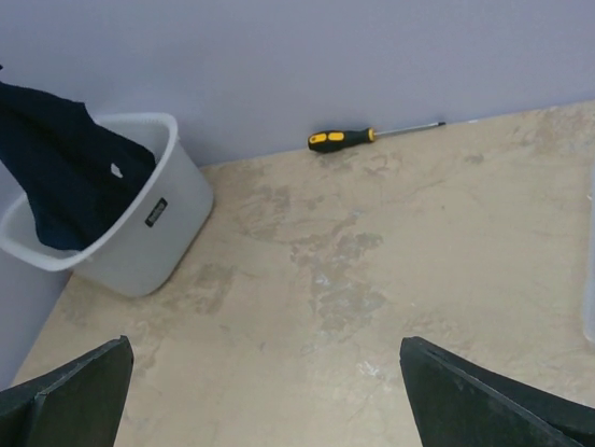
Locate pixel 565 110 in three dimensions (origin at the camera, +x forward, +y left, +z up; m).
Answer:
(0.566, -0.315, 0.133)

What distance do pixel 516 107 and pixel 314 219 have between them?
29.0cm

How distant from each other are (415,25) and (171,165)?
0.36m

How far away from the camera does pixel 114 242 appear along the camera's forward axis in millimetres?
607

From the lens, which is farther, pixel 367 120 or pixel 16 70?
pixel 16 70

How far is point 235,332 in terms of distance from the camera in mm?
593

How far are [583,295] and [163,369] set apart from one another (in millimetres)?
490

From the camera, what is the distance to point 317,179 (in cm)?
69.4

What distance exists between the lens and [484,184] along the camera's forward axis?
1.821ft

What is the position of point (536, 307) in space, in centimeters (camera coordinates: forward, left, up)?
(44.5, -22.3, -7.9)

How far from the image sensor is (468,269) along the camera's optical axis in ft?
1.64

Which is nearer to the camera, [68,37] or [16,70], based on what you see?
[68,37]

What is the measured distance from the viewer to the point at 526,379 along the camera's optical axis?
413mm

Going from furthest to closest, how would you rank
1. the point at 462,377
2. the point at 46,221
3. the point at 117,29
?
the point at 117,29 > the point at 46,221 > the point at 462,377

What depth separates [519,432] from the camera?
0.08 meters

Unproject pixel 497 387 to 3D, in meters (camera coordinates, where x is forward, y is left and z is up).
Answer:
(0.095, -0.040, -0.033)

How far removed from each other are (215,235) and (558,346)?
1.581ft

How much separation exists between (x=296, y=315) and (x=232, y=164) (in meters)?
0.35

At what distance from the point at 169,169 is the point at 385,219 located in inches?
12.13

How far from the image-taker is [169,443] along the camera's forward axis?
538mm

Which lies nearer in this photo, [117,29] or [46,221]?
[46,221]

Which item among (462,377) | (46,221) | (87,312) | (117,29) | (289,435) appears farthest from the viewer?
(87,312)

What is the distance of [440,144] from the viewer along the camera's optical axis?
0.62 metres
